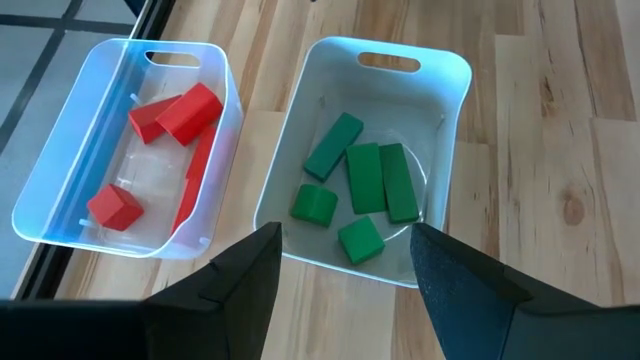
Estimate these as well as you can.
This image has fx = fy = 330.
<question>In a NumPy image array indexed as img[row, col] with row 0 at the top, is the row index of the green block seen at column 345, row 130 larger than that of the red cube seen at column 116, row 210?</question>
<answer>No.</answer>
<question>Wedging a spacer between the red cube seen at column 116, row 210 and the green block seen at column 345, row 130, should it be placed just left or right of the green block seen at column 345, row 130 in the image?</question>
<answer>Left.</answer>
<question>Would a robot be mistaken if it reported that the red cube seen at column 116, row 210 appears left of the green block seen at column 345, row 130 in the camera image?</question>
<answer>No.</answer>
